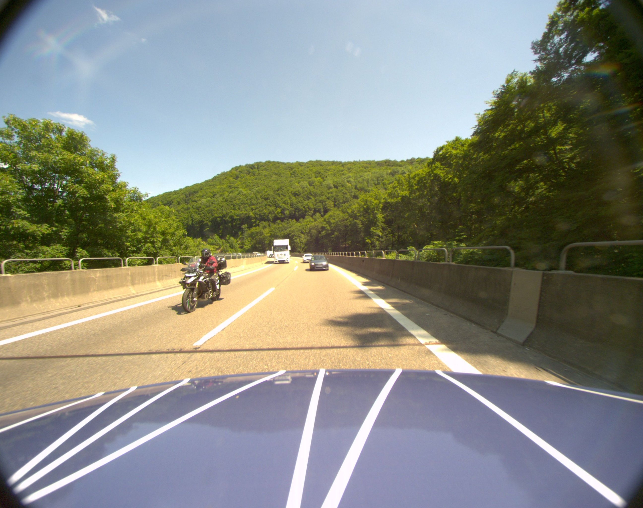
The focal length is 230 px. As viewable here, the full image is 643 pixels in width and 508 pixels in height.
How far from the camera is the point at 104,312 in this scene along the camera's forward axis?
281 inches

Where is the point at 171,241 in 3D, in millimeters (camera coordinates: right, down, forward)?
(-14961, -1452, 22324)

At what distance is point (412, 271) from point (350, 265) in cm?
1239

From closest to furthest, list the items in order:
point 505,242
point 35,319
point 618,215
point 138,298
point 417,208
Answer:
point 35,319
point 138,298
point 618,215
point 505,242
point 417,208

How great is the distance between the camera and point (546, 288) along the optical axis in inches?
128

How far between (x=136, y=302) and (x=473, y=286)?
11.0 meters

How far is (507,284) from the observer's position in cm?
391

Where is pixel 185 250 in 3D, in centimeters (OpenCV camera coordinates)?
(-1685, -79, 2763)

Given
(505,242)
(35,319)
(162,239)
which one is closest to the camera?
(35,319)

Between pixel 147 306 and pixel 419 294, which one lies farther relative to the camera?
pixel 147 306

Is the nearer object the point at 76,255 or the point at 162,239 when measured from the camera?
the point at 76,255

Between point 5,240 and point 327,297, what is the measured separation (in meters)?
17.6

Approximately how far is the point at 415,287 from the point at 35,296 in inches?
441

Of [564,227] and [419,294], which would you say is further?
[564,227]

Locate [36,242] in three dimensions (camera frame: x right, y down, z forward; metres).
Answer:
(-15.95, -0.75, 12.57)

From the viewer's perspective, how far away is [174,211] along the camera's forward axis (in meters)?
23.0

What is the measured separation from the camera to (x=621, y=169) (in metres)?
14.3

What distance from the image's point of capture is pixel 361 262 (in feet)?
52.8

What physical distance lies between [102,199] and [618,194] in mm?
27719

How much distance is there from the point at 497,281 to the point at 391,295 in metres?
3.94

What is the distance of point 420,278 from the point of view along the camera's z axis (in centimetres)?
720

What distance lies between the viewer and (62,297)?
7.01m

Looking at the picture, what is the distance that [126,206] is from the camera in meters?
15.3
